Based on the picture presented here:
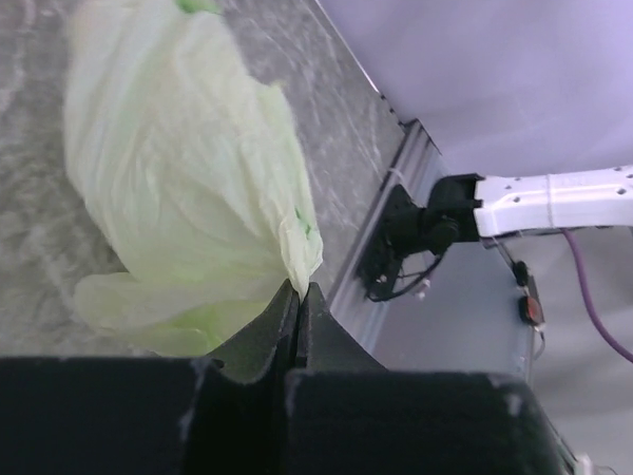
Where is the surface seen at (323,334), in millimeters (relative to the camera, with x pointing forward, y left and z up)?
(94, -2, -22)

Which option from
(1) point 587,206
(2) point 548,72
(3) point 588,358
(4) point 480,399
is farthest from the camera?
(3) point 588,358

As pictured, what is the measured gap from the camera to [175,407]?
0.033 metres

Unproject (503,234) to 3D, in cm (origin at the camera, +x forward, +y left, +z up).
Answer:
(51.7, -23.6, 0.3)

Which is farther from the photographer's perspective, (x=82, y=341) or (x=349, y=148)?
(x=349, y=148)

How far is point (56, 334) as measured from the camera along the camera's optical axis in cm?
29.5

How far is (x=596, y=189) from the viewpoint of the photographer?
17.22 inches

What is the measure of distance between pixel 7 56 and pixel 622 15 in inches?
28.71

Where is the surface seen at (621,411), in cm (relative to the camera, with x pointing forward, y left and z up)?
(121.0, -91.4, -51.9)

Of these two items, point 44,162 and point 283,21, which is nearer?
point 44,162

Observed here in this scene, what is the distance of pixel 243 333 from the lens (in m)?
0.095

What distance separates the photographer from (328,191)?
551mm

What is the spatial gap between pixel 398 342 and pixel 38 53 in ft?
1.679

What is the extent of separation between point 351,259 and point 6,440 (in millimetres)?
526

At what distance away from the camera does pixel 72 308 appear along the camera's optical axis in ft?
1.005

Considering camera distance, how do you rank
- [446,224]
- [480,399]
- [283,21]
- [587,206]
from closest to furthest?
[480,399] < [587,206] < [446,224] < [283,21]

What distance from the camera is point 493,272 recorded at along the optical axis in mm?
872

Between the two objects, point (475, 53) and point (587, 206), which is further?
point (475, 53)

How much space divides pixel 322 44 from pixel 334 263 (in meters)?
0.342

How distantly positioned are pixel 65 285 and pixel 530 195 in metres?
0.470

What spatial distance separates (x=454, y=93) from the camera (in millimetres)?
732

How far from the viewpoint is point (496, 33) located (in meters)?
0.641

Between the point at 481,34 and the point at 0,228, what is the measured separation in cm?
68.2
